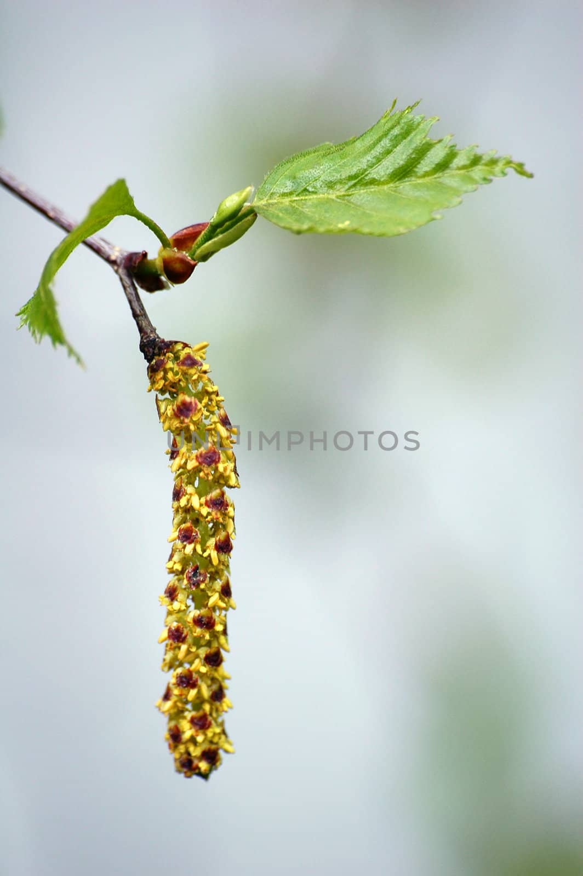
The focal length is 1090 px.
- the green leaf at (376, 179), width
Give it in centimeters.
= 1.0
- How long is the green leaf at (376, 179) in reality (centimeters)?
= 2.6
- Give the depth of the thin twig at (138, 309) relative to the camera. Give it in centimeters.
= 10.8
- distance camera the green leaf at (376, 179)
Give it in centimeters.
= 10.5
